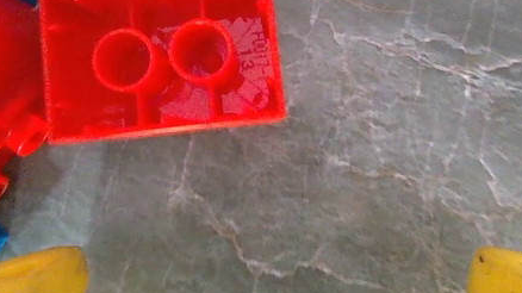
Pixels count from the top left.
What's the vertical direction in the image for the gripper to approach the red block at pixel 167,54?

Up

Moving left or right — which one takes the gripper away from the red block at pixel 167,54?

Right

